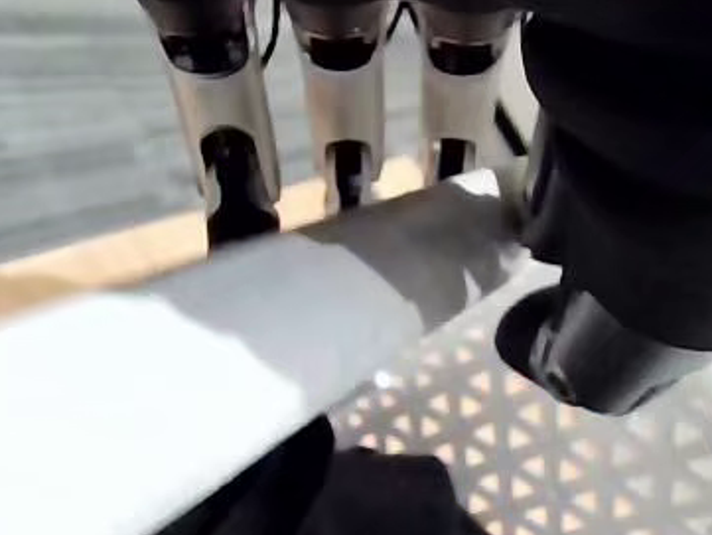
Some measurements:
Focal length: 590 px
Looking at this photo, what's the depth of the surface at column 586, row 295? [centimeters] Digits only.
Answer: 8.6
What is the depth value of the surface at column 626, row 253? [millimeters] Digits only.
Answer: 68
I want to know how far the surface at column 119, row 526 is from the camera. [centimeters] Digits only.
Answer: 6.2
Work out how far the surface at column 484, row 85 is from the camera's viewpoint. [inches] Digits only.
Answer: 4.9
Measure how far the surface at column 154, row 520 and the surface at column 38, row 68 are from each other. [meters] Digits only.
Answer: 0.777
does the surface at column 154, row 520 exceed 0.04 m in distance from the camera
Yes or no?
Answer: Yes
